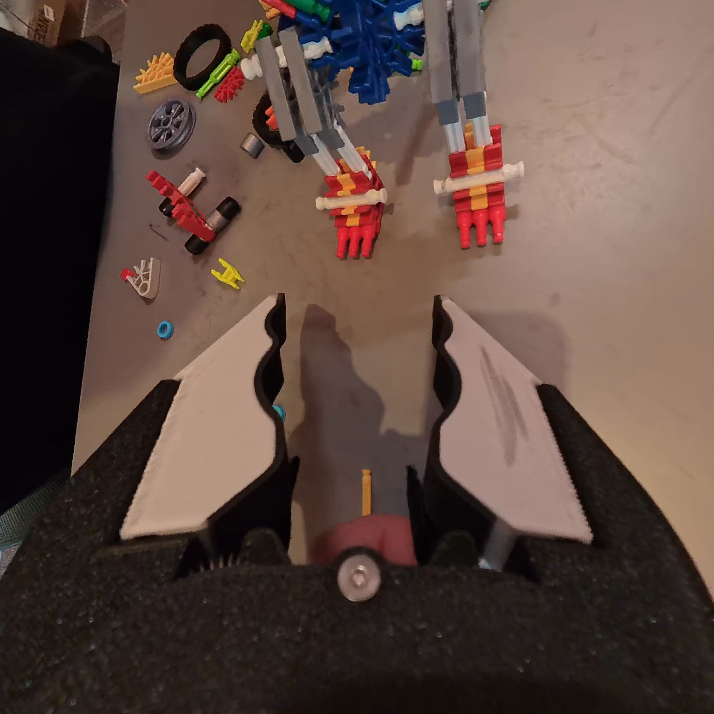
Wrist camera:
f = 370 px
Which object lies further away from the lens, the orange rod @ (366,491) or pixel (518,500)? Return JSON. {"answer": "orange rod @ (366,491)"}
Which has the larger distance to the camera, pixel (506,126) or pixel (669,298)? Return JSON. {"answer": "pixel (506,126)"}
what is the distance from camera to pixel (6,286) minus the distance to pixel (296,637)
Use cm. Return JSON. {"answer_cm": 15.8}
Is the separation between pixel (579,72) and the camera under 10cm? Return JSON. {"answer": false}
